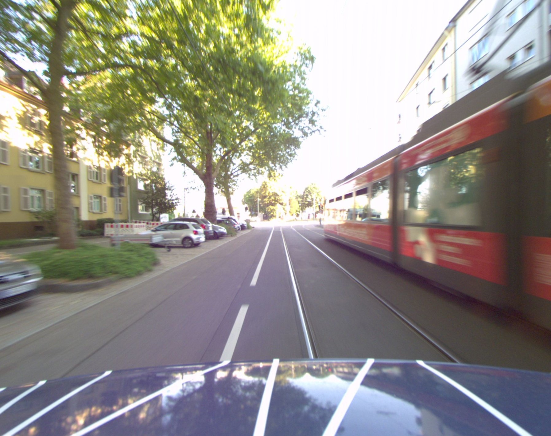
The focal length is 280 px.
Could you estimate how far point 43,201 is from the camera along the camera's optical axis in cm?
2097

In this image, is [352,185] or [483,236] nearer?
[483,236]

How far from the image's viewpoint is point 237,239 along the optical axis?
21769mm

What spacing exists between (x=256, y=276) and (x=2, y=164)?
66.2ft

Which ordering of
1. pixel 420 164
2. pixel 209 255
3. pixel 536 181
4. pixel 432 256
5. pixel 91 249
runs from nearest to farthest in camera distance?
pixel 536 181, pixel 432 256, pixel 420 164, pixel 91 249, pixel 209 255

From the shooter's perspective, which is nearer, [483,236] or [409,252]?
[483,236]

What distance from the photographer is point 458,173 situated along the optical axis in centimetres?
443

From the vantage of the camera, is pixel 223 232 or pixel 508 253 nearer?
pixel 508 253

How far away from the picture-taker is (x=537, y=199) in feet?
9.85

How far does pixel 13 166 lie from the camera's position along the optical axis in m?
18.6

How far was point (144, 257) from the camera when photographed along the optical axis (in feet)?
29.5

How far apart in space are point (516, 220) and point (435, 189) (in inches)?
69.5

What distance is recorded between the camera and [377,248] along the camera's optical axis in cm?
796

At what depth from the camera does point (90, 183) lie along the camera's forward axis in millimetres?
26113

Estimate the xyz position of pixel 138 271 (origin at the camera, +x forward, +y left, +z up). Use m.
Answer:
(7.97, 3.91, -1.54)

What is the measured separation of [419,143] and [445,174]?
157 cm

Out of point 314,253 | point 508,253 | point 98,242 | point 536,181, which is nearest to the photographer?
point 536,181

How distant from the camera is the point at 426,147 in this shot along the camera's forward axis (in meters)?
5.29

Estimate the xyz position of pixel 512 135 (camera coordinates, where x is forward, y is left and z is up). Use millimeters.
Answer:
(3303, -2809, 975)

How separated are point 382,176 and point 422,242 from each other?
2604 mm

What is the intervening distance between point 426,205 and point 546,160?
2363 mm

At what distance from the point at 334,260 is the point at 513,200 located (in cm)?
670

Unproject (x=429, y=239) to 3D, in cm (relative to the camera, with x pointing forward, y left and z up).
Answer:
(513, -284, -40)
